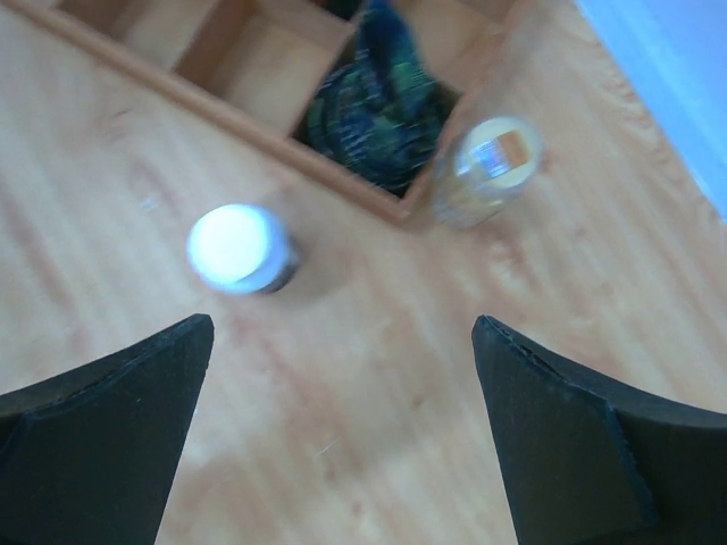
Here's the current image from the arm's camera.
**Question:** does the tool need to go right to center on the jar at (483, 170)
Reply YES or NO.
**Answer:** YES.

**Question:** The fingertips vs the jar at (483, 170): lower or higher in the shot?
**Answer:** Lower.

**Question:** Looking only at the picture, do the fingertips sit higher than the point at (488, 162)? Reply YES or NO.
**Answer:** NO.

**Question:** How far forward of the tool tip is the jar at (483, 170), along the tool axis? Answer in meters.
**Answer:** Around 0.11m.

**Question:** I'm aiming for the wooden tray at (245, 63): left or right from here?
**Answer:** Left.

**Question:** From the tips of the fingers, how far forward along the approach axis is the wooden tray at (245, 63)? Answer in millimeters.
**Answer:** Around 241mm.

